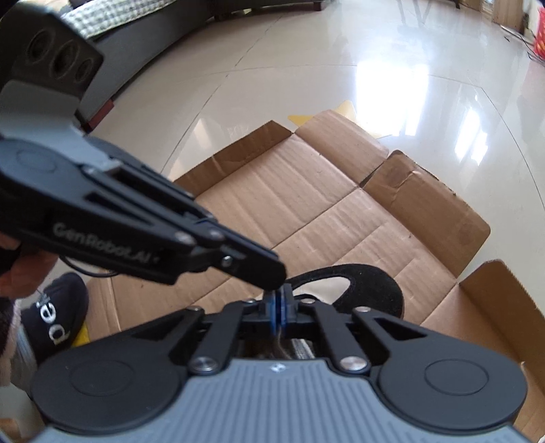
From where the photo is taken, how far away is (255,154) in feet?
1.072

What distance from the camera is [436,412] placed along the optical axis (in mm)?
32

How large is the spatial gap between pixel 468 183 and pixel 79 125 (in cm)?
84.8

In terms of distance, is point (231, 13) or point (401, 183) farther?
point (231, 13)

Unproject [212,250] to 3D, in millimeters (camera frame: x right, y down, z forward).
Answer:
(-26, 9, 95)

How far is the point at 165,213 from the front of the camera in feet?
0.281

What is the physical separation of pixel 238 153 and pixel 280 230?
0.404ft

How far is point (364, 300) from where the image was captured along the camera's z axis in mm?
170

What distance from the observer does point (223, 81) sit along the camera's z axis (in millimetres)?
488

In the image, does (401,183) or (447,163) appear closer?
(401,183)

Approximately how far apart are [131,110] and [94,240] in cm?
65.8

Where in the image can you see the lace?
[302, 349]

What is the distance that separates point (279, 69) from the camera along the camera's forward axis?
47.7 centimetres

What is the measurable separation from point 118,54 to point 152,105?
300 mm

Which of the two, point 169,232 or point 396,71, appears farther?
point 396,71

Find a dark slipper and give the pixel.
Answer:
(55, 320)

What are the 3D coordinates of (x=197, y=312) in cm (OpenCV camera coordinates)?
(-3.0, 3.0, 8.4)

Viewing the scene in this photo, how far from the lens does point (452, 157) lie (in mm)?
285

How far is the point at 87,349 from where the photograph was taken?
4.8 centimetres
